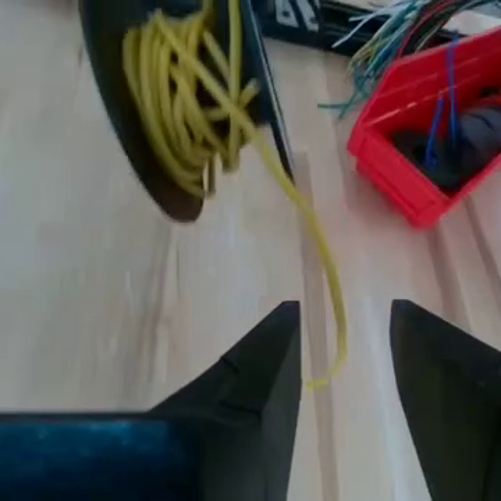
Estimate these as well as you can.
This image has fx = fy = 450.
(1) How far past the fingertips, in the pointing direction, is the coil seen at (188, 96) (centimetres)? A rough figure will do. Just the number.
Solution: 2
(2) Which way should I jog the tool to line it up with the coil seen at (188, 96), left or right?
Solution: left
